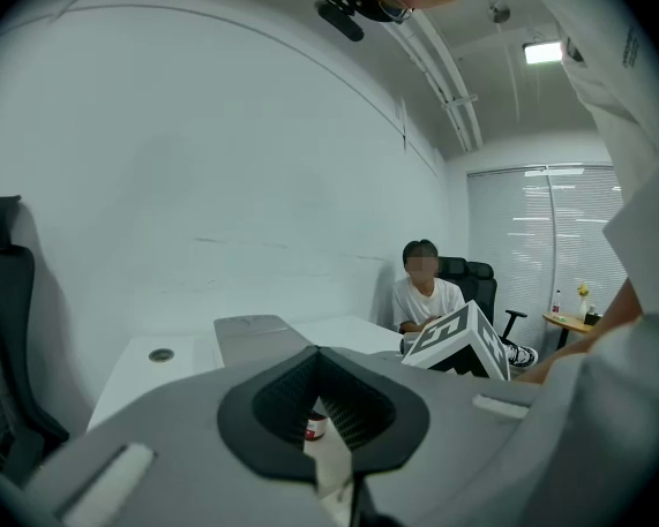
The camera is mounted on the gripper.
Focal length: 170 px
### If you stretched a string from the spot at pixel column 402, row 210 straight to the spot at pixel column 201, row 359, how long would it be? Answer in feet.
Approximately 4.5 feet.

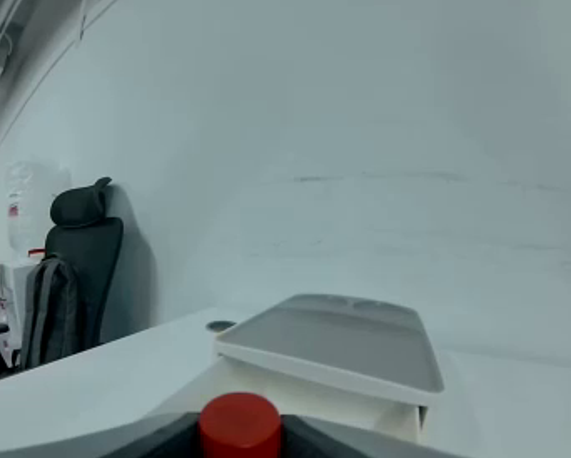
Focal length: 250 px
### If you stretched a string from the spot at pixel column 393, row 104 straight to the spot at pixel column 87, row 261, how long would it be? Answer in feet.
Approximately 3.0 feet.

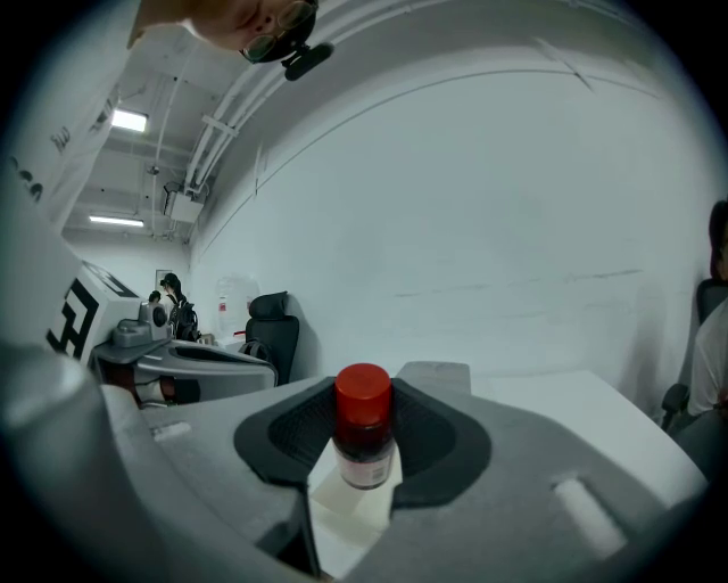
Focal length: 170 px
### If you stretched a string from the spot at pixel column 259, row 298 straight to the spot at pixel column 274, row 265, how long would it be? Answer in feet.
Approximately 0.8 feet.

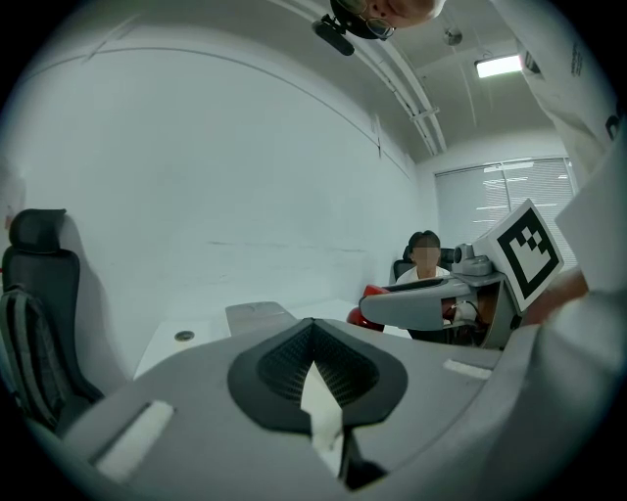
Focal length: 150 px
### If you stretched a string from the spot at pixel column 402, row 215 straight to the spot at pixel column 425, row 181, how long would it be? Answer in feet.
Approximately 3.7 feet.

